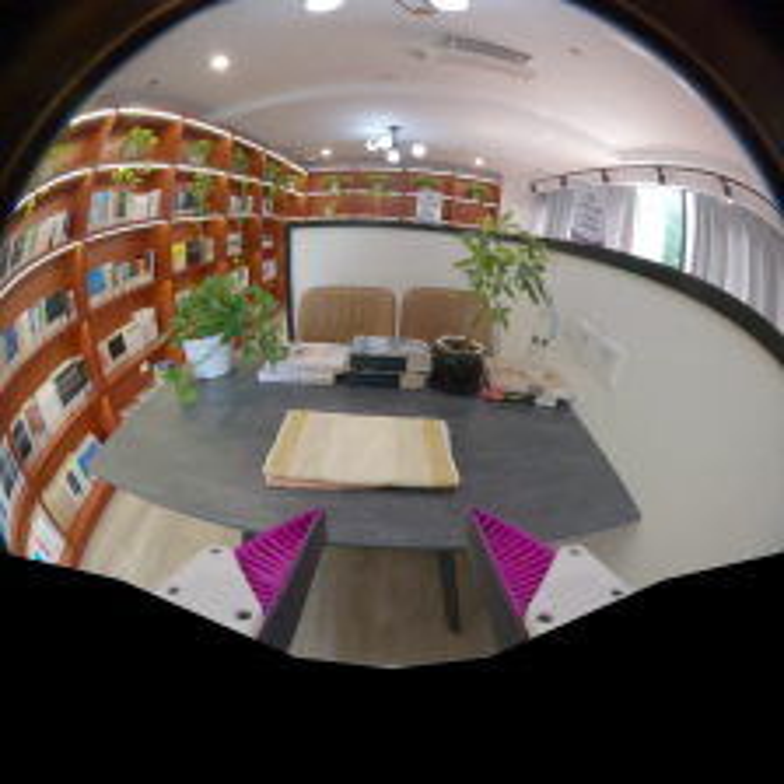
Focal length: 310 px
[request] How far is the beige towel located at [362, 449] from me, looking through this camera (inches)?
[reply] roughly 21.6 in
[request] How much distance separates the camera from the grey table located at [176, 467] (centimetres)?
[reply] roughly 47.1 cm
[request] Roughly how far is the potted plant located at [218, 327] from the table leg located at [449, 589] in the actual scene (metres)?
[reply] roughly 0.989 m
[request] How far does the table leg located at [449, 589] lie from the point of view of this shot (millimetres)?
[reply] roughly 755 mm
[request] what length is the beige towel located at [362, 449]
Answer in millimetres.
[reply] roughly 330 mm
